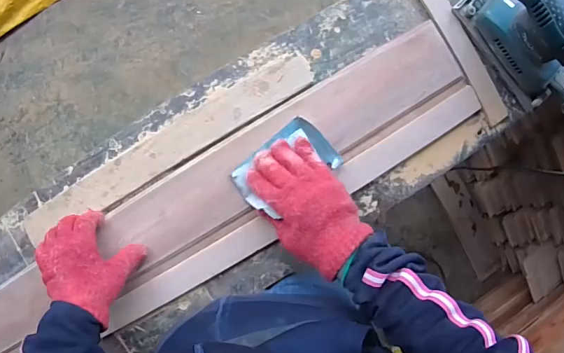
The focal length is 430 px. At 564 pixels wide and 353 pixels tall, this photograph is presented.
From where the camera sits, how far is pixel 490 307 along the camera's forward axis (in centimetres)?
123.5

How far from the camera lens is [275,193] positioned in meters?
0.485

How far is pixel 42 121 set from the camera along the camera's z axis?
118.8 centimetres

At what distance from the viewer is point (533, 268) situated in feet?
3.424

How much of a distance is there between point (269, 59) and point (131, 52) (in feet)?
2.728

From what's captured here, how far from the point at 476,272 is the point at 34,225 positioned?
132.2 cm

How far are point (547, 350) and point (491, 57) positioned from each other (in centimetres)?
90.9

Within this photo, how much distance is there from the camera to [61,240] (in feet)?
1.453

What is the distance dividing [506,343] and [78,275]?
44.2 cm

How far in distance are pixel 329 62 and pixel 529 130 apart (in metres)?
0.545

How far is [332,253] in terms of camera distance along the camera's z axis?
45.5cm

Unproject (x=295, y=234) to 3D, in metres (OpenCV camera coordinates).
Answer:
(0.015, 0.062, 0.467)

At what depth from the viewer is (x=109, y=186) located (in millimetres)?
513

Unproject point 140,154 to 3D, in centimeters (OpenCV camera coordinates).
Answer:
(-17.6, -2.8, 51.7)

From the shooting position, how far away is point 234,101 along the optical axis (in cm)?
52.1

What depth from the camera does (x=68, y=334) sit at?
1.240ft

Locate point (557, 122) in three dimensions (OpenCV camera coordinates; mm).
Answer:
(548, -109, 724)
